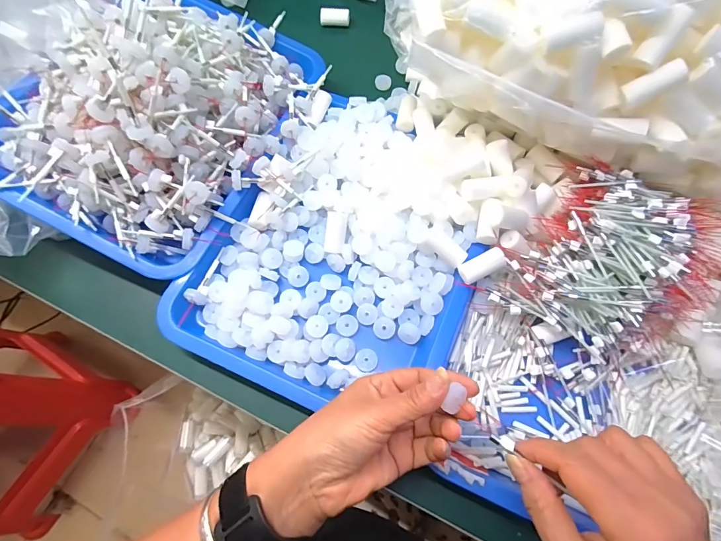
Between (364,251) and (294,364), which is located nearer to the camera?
(294,364)

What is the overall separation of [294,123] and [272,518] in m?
0.358

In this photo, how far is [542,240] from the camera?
0.369 meters

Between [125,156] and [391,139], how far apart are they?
0.261 meters

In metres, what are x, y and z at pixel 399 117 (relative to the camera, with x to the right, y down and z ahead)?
(0.043, -0.170, 0.420)

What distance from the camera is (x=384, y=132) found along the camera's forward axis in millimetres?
419

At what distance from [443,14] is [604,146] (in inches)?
7.15

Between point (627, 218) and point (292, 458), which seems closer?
point (292, 458)

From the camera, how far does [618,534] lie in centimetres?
18.9

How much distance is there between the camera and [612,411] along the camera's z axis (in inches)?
12.92

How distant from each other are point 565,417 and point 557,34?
311 mm

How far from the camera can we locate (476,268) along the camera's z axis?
1.124 ft

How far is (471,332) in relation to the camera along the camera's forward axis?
0.357m

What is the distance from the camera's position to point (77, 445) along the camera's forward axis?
35.02 inches

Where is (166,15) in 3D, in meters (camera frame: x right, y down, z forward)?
(-0.190, -0.250, 0.371)

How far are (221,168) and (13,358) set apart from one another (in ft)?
4.270

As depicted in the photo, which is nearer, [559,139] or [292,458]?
[292,458]

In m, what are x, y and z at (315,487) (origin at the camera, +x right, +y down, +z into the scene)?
(-0.028, 0.136, 0.238)

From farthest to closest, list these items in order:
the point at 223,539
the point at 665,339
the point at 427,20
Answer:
the point at 665,339
the point at 427,20
the point at 223,539

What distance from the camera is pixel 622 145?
33.2 centimetres

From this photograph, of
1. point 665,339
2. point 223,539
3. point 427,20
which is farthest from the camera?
point 665,339

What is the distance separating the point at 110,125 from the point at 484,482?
0.428 metres

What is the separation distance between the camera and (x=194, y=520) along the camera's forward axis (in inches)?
9.52
